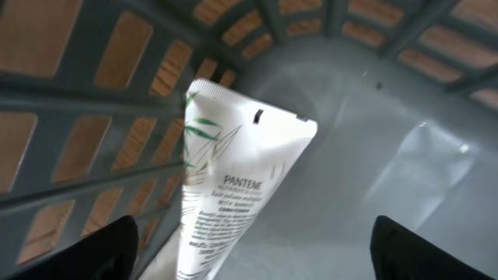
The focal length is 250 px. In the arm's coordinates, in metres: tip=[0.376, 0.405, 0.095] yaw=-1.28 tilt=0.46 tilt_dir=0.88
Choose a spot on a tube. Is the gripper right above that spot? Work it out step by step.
Tube: at (247, 138)
Going straight down, the gripper lands at: (270, 196)
Gap right in the picture ~ -0.010 m
Gap up in the picture ~ 0.032 m
Picture right, in the arm's axes = (cos(yaw), sin(yaw)) = (cos(-1.28), sin(-1.28)) = (0.287, -0.958)
Picture up, in the arm's axes = (-sin(yaw), cos(yaw)) = (0.958, 0.287)
Move = gap right * picture right + gap up * picture up = -0.010 * (0.287, -0.958) + 0.032 * (0.958, 0.287) = (0.028, 0.019) m
Goal = tip + move = (0.376, 0.405) + (0.028, 0.019) = (0.404, 0.424) m
Length of the move = sqrt(0.028**2 + 0.019**2) = 0.034 m
Lined up (within 0.02 m)? 0.034 >= 0.02, so no
